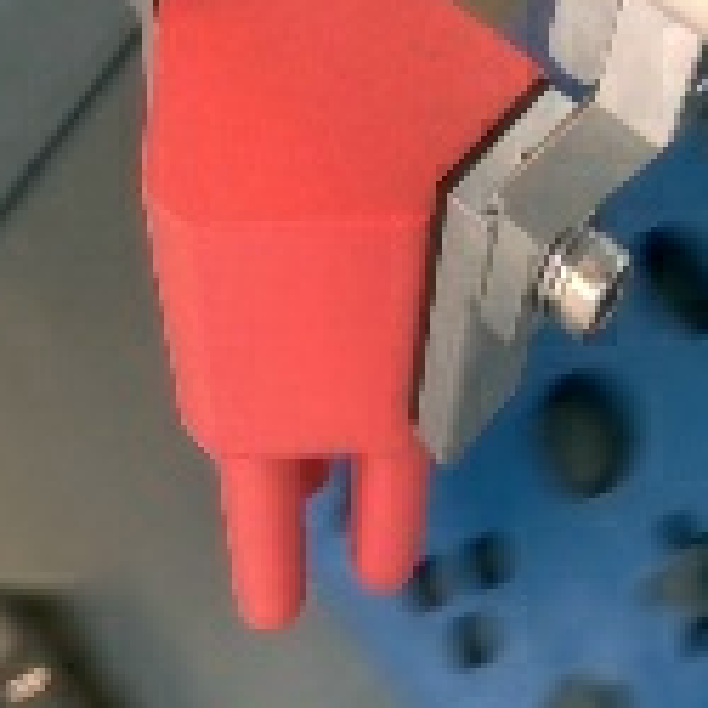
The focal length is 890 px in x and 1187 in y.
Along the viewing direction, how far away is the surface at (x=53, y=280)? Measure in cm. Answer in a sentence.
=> The distance from the camera to the surface at (x=53, y=280) is 49.7 centimetres.
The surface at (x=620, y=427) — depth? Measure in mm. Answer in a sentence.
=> From the lens, the surface at (x=620, y=427) is about 409 millimetres away.
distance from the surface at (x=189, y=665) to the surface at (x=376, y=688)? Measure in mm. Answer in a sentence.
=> The Euclidean distance from the surface at (x=189, y=665) to the surface at (x=376, y=688) measures 97 millimetres.
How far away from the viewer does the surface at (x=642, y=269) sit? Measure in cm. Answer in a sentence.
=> The distance from the camera to the surface at (x=642, y=269) is 41.9 centimetres.
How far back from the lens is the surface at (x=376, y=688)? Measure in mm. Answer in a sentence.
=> The surface at (x=376, y=688) appears at a camera distance of 432 millimetres.
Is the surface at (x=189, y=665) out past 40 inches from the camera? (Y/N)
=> N.
